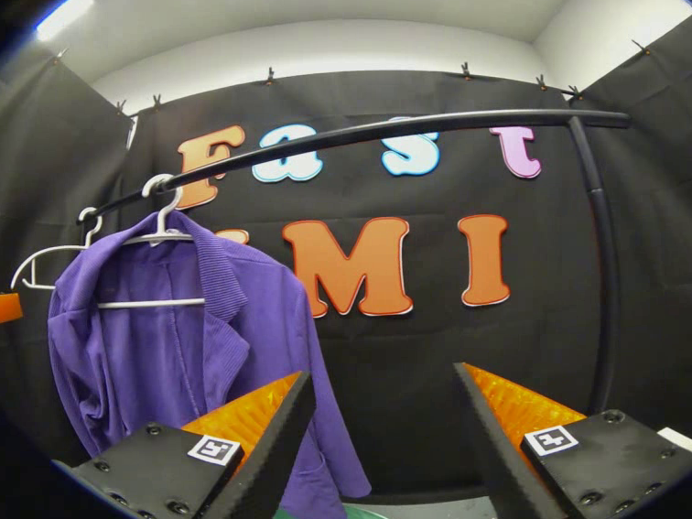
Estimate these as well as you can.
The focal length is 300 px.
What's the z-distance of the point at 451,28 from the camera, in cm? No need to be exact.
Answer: Around 142 cm
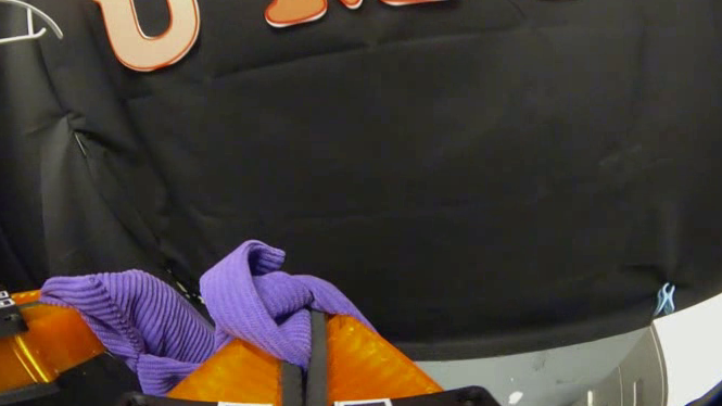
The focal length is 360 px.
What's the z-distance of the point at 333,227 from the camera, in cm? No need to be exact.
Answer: Around 82 cm
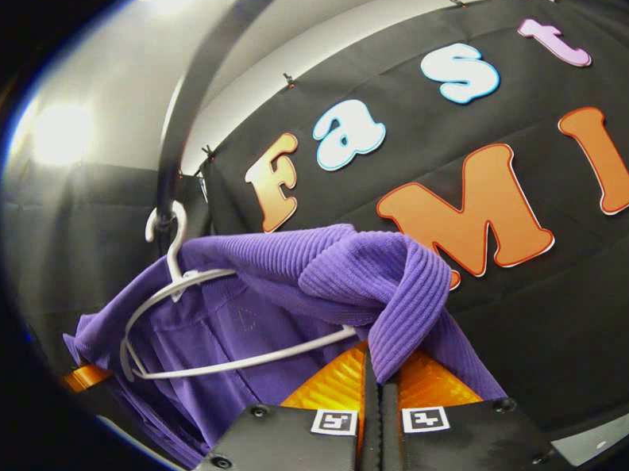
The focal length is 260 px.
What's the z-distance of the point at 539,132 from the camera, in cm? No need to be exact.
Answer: Around 39 cm
